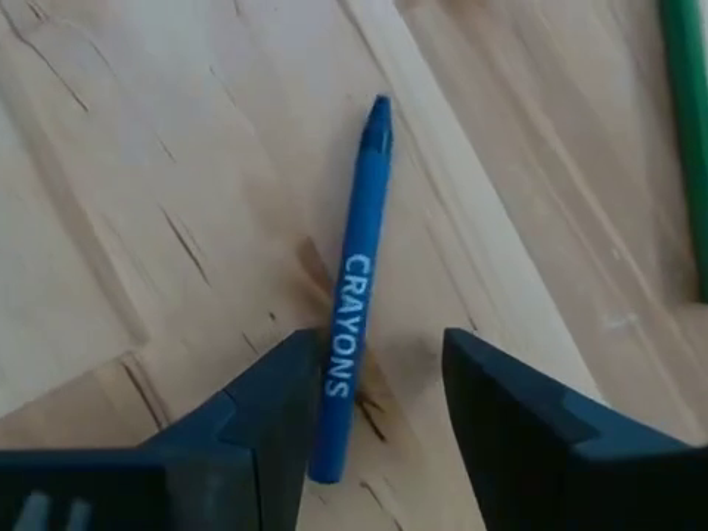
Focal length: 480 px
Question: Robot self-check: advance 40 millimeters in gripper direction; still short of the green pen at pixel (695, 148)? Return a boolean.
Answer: false

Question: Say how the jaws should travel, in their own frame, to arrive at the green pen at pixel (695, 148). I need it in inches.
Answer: Go 2.9 inches to the right, 1.7 inches up and 0.8 inches forward.

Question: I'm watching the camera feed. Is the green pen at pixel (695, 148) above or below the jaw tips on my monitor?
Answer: The green pen at pixel (695, 148) appears above the jaw tips in the photo.

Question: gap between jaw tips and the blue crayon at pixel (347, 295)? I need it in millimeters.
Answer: roughly 16 millimeters

